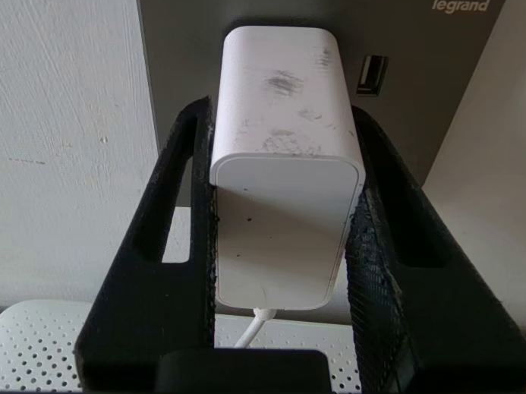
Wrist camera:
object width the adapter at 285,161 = 3.0cm
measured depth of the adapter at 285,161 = 9.3cm
